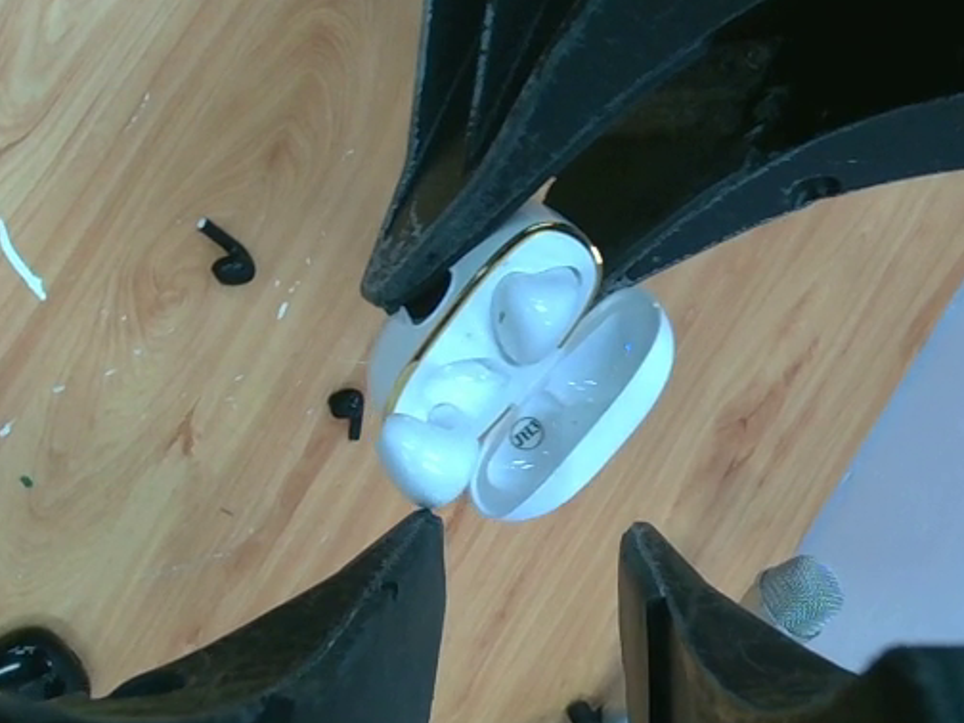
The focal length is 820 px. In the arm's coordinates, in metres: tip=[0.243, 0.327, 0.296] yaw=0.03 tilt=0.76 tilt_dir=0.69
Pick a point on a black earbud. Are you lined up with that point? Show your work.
Black earbud: pixel (234, 268)
Spot straight below the gripper: (501, 515)
Gap right in the image ≈ 0.027 m (as if seen from straight overhead; perspective puts the point's pixel left of the landing spot)
Gap up in the image ≈ -0.006 m (as if seen from straight overhead; perspective puts the point's pixel above the landing spot)
Image right, in the arm's axes = (cos(yaw), sin(yaw)) = (cos(0.03), sin(0.03)) = (1.000, 0.030)
Image up, in the arm's axes = (-sin(yaw), cos(yaw)) = (-0.030, 1.000)
Move = gap right × image right + gap up × image up = 0.027 × (1.000, 0.030) + (-0.006) × (-0.030, 1.000) = (0.027, -0.005) m
New position = tip + move = (0.243, 0.327) + (0.027, -0.005) = (0.270, 0.322) m
Length of the move = √(0.027² + (-0.005)²) = 0.027 m
Lined up (within 0.02 m)? 0.027 ≥ 0.02, so no
